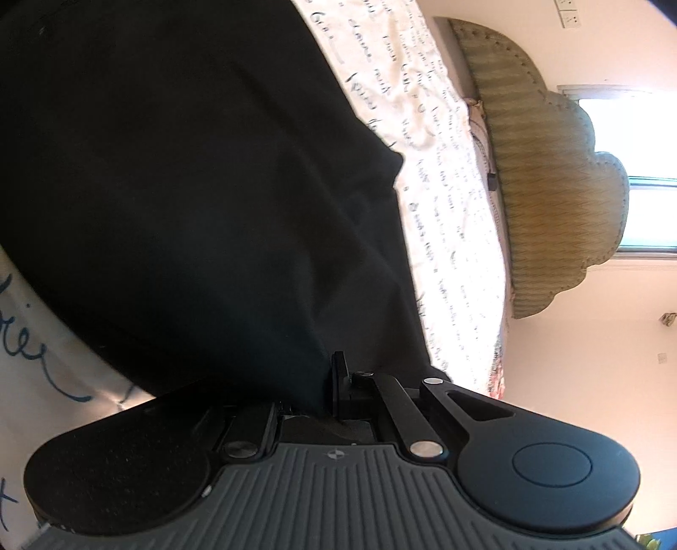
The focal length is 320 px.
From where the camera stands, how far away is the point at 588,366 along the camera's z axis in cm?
182.6

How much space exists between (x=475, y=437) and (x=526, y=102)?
4.905ft

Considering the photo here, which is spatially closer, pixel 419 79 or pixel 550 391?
pixel 419 79

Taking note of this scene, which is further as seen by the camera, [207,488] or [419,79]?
[419,79]

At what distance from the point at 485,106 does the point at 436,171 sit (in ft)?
3.650

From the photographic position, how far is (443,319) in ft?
1.403

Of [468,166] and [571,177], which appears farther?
[571,177]

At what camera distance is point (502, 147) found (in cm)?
125.0

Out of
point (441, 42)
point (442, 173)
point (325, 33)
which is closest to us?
point (325, 33)

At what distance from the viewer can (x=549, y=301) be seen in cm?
202.2

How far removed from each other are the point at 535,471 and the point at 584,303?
265.2cm

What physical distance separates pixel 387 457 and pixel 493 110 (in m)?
1.512

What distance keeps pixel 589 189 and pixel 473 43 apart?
93.5 centimetres

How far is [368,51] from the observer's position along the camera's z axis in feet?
0.828

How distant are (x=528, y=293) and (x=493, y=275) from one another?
5.269 feet

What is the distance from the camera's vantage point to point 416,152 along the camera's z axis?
337 millimetres

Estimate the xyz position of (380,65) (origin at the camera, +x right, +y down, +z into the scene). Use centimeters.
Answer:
(5.0, -23.1, 27.1)

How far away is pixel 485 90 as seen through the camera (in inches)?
41.63

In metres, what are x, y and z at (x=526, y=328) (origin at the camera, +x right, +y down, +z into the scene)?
(1.666, 0.381, 2.329)

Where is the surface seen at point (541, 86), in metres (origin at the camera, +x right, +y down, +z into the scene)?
(0.886, -0.845, 0.913)

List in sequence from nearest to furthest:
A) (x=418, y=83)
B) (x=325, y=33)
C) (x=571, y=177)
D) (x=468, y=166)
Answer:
(x=325, y=33) → (x=418, y=83) → (x=468, y=166) → (x=571, y=177)

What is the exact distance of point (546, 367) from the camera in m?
2.035

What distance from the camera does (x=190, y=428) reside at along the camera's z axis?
0.220 feet
